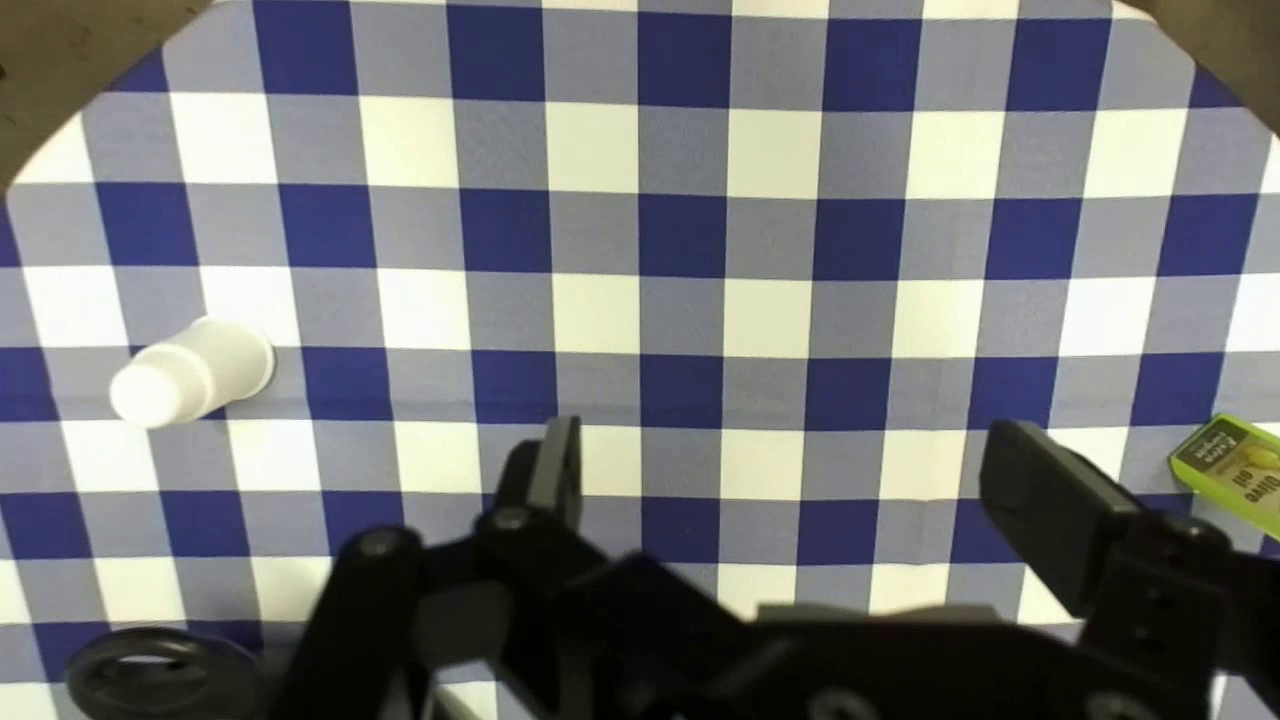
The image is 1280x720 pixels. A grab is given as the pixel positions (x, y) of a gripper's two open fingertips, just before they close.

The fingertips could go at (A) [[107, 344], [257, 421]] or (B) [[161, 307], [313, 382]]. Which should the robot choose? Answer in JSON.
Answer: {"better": "A", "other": "slips"}

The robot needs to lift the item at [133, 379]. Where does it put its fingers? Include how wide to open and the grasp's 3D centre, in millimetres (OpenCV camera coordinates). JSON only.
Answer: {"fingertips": [[154, 319], [230, 423]], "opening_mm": 57, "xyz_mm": [-208, 5, 342]}

